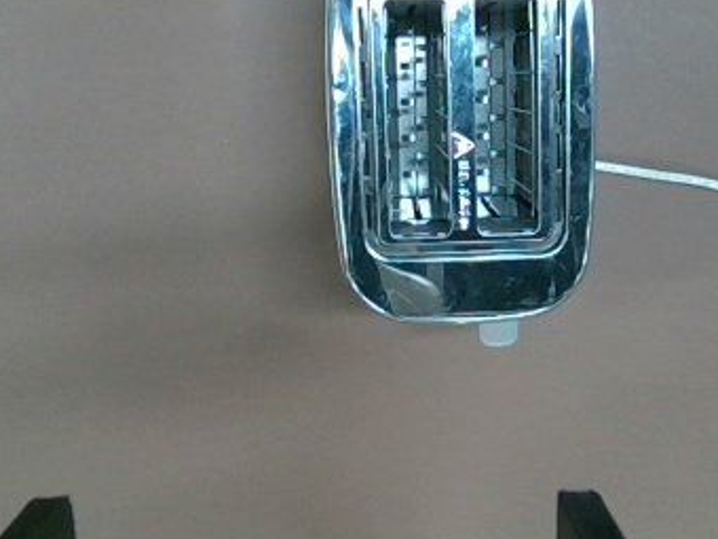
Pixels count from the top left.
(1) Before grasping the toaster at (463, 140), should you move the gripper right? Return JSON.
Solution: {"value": true}
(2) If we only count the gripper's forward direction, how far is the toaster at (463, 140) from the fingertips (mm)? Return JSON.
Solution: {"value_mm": 332}
